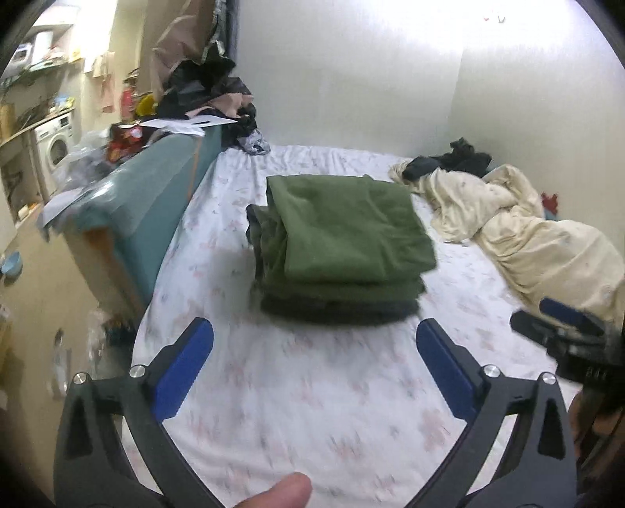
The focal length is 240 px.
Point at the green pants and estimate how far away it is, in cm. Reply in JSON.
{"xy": [343, 242], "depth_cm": 35.1}
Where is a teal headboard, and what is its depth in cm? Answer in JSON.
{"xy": [152, 203], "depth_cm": 34.3}
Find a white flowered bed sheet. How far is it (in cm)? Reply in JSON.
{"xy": [313, 391], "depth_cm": 31.0}
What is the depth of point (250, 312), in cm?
39.2
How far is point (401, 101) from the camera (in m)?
1.269
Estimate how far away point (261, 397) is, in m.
0.287
